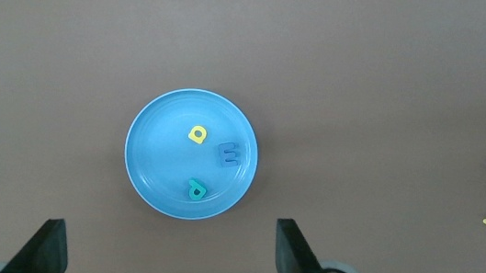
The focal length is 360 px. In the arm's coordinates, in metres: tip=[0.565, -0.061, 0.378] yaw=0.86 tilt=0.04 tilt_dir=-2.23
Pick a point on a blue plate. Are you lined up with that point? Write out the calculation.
Blue plate: pixel (190, 147)
Where the gripper would land: (197, 110)
Offset right in the image ~ -0.012 m
Offset up in the image ~ -0.057 m
Image right, in the arm's axes = (cos(yaw), sin(yaw)) = (cos(0.86), sin(0.86)) = (0.652, 0.758)
Image up, in the arm's axes = (-sin(yaw), cos(yaw)) = (-0.758, 0.652)
Move = offset right * image right + offset up * image up = -0.012 * (0.652, 0.758) + (-0.057) * (-0.758, 0.652) = (0.035, -0.046) m
Target = tip + move = (0.565, -0.061) + (0.035, -0.046) = (0.600, -0.107) m
Distance to move = sqrt(0.035**2 + (-0.046)**2) = 0.058 m
Lined up (within 0.02 m)? 0.058 >= 0.02, so no
